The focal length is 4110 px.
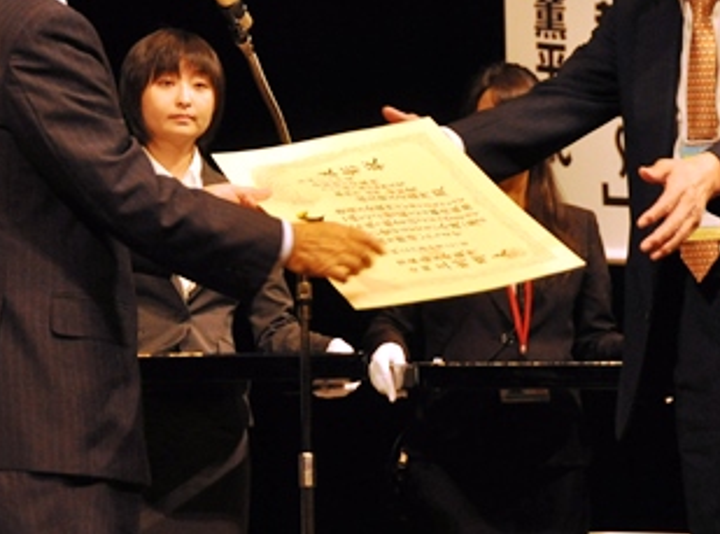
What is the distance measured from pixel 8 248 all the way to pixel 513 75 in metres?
3.78

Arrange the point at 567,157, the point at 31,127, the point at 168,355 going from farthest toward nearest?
1. the point at 567,157
2. the point at 168,355
3. the point at 31,127

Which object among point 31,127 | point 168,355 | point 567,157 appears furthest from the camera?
point 567,157

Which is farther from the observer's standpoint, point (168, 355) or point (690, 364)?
point (168, 355)

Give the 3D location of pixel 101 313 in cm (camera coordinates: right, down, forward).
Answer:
(-36, 7, 582)

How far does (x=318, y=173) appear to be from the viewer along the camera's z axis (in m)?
6.40

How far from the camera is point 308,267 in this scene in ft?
20.1

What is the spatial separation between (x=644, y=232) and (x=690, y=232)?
669 millimetres

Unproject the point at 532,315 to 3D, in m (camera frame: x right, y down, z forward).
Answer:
(0.38, 0.11, 9.12)

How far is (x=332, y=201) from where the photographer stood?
638cm

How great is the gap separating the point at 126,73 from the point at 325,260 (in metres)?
3.13

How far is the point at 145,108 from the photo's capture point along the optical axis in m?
9.10

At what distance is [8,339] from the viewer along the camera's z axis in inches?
222

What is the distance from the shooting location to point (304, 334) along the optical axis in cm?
681

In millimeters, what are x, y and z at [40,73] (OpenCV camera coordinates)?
(-439, -266, 5669)

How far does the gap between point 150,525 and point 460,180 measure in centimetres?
235

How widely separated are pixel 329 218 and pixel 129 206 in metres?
0.71

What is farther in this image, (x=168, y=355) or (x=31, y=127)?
(x=168, y=355)

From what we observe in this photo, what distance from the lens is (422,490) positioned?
29.1 feet

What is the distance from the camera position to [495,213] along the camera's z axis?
6383 millimetres

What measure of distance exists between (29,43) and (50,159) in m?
0.17

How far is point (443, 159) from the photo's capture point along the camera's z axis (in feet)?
21.0

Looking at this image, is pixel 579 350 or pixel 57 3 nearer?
pixel 57 3
